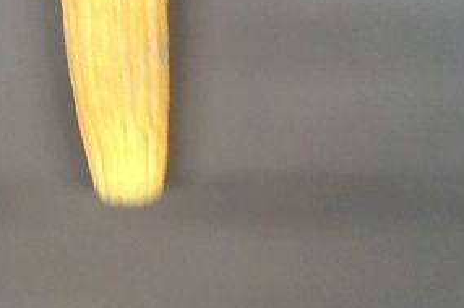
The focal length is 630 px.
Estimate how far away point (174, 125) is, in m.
0.348
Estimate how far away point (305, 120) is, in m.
0.349
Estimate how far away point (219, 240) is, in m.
0.370
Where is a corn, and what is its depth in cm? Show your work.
Location: (114, 44)
Edges: (65, 49), (168, 40)
Span in pixels = sqrt((168 - 65)^2 + (49 - 40)^2) = 103 px
True span ≈ 4.9 cm
Depth = focal length * true span / span in pixels = 630 * 4.9 / 103 = 30.0 cm
